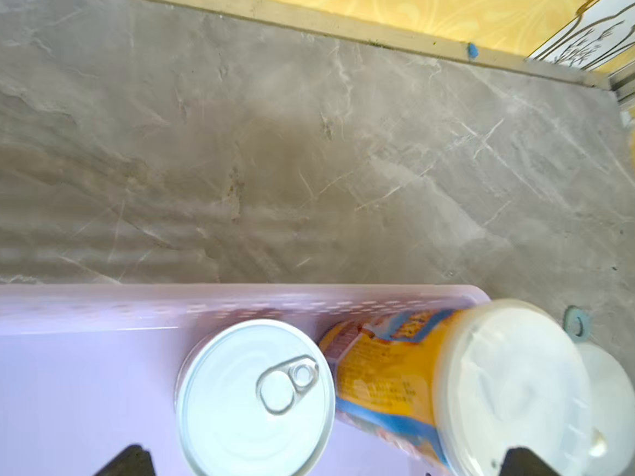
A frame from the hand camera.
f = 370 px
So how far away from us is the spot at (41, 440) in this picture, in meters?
0.183 meters
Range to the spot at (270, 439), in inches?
6.6 inches
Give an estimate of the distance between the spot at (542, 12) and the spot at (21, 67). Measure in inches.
17.8 inches
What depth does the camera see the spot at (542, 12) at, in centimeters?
38.4 centimeters
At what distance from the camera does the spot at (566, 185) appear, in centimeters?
38.8 centimeters
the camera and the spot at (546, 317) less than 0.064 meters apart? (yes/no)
No
